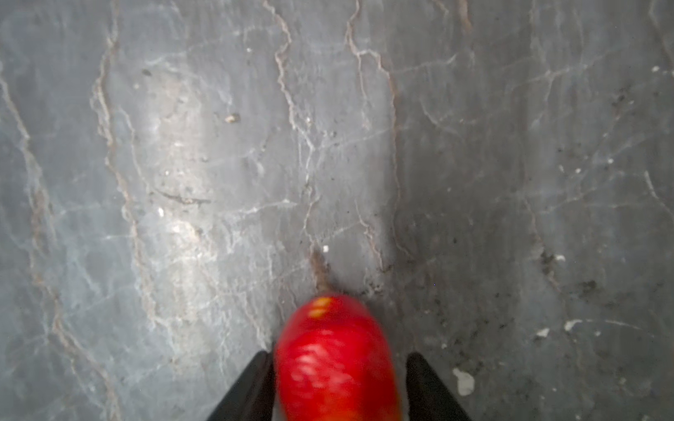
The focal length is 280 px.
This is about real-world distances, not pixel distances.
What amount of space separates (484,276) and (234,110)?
0.11m

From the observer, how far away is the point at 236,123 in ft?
0.30

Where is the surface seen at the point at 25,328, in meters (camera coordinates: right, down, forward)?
(-0.100, 0.035, 0.093)

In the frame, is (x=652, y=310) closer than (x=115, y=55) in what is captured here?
No

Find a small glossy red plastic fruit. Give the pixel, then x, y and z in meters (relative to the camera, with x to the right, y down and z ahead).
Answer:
(338, 387), at (0.000, 0.043, 0.073)

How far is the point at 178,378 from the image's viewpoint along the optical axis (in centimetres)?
10.0

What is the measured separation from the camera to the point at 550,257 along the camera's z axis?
10.7cm

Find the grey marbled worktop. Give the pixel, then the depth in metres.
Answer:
(218,152), 0.092 metres

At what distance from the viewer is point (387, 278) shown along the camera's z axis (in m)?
0.10

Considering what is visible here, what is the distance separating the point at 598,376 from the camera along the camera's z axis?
11.7 cm

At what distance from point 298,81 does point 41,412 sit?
13.5cm

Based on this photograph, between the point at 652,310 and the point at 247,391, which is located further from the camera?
the point at 652,310

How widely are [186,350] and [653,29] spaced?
7.92 inches

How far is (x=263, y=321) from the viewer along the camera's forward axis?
0.10 m

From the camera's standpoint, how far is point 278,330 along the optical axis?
101 millimetres

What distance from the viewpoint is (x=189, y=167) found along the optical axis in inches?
3.60

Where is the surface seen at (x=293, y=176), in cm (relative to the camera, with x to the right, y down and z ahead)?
(-1.5, -1.1, 9.5)

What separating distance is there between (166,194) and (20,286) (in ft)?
0.17
